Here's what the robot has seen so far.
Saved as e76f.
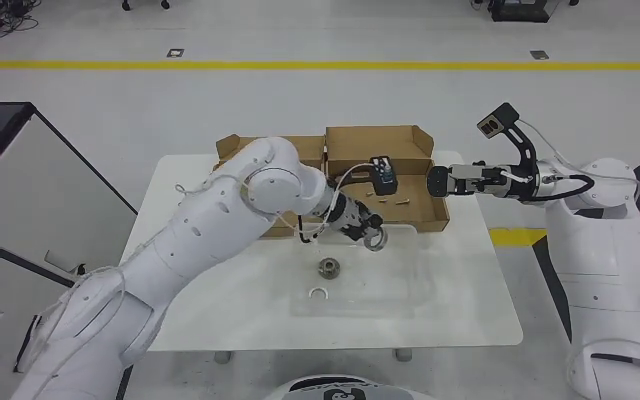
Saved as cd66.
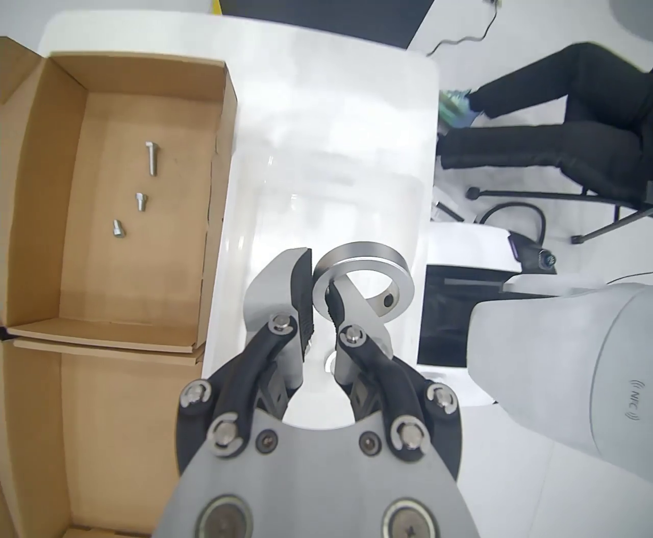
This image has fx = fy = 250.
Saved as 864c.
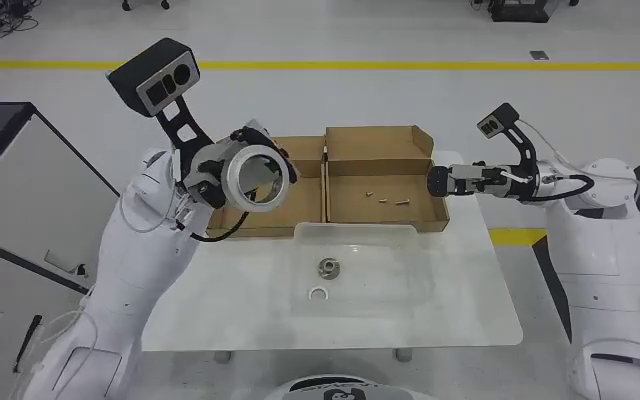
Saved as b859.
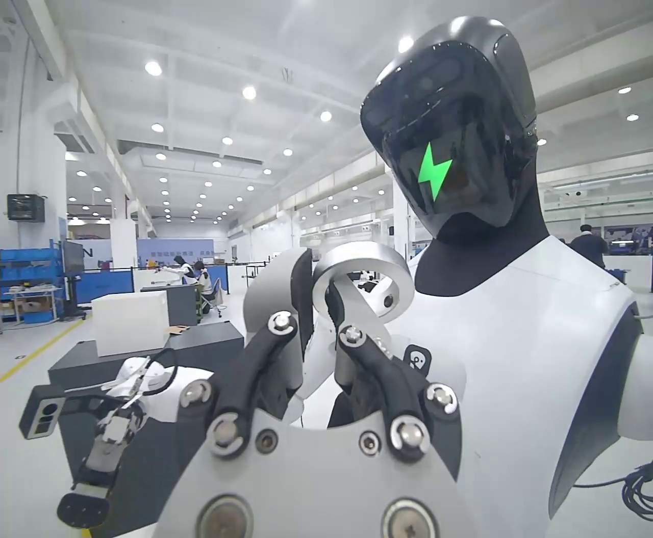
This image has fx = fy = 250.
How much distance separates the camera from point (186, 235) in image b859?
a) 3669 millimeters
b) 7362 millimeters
b
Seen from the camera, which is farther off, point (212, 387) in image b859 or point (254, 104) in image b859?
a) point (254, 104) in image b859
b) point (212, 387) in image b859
a
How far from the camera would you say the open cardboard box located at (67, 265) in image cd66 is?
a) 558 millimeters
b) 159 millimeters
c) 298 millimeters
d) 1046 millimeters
c
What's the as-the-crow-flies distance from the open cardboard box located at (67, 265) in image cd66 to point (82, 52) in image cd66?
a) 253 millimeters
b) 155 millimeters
a
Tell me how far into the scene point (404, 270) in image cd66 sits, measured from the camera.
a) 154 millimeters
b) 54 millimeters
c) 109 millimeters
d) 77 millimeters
c
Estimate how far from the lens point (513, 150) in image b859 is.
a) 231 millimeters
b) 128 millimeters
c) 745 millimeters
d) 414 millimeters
a
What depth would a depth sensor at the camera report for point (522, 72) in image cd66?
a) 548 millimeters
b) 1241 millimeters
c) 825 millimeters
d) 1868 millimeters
c
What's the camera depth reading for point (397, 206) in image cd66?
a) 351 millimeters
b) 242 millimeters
a
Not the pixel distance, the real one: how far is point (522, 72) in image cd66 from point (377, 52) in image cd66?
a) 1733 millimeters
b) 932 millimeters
b
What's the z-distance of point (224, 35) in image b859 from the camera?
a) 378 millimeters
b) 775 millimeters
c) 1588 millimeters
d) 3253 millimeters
d
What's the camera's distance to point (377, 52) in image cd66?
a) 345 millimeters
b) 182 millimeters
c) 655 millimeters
a
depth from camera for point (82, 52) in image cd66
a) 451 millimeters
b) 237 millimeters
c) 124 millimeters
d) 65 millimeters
b
